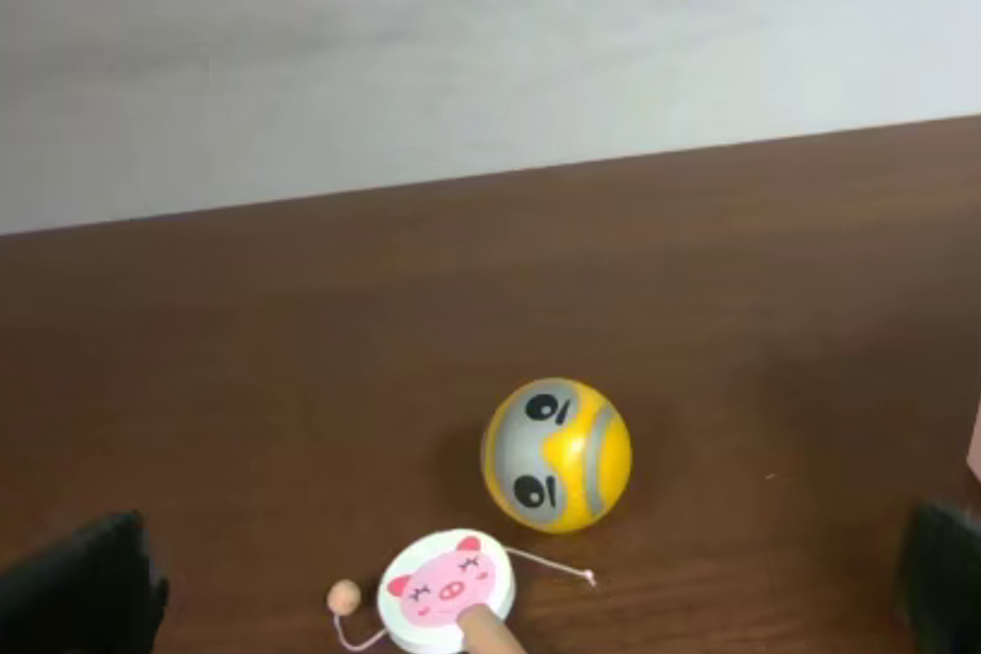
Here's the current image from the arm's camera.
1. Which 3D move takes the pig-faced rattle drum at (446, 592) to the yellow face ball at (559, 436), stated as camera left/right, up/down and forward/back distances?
41 mm to the right, then 56 mm up, then 2 mm forward
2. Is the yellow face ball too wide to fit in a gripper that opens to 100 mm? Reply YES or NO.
NO
